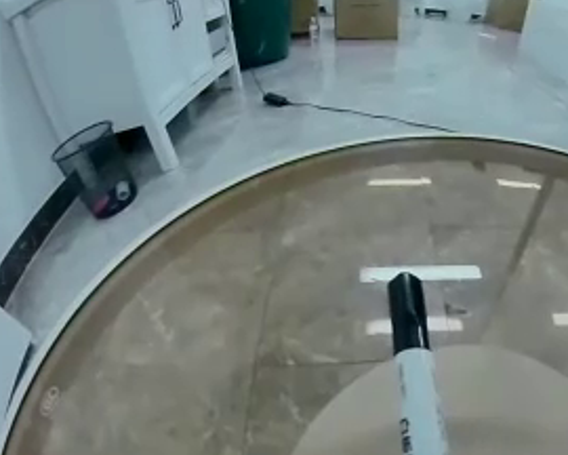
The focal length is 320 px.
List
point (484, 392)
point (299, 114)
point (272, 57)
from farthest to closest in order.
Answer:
point (272, 57) > point (299, 114) > point (484, 392)

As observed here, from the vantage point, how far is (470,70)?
6.464 ft

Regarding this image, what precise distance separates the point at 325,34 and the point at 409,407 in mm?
3600

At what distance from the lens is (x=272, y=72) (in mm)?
2208

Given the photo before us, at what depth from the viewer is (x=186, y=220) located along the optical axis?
23.4 cm

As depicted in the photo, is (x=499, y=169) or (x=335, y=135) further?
(x=335, y=135)

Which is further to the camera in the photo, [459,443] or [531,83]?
[531,83]

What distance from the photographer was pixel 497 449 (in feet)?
0.764

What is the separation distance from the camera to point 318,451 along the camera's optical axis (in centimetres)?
30.1

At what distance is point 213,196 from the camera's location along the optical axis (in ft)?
0.791

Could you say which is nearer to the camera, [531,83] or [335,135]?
[335,135]

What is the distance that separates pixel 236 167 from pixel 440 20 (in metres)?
4.689

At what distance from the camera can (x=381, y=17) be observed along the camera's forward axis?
272.1cm

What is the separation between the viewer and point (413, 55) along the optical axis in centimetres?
230.8

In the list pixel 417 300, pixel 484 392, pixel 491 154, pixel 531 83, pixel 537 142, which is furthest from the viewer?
pixel 531 83

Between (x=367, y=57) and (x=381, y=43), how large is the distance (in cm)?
61.2

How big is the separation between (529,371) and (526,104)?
1803mm

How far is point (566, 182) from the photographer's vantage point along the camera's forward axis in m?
0.225

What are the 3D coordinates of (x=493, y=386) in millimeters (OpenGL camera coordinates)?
(239, -187, -289)

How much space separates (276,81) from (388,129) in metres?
0.998

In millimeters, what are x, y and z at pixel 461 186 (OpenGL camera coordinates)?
(155, 45, -265)

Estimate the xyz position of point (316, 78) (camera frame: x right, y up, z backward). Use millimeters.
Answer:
(146, 894, -1982)

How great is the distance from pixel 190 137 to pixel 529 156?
1.534 metres
